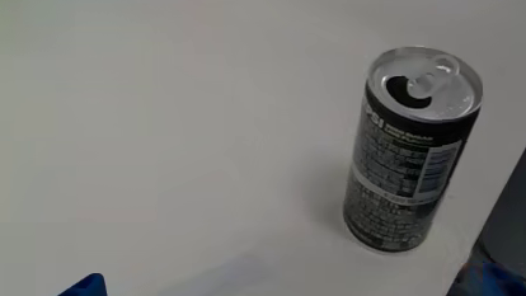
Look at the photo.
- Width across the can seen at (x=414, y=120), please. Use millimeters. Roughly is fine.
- 48 mm
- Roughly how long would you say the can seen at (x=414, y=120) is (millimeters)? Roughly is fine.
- 112 mm
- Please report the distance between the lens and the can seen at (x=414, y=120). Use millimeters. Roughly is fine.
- 209 mm
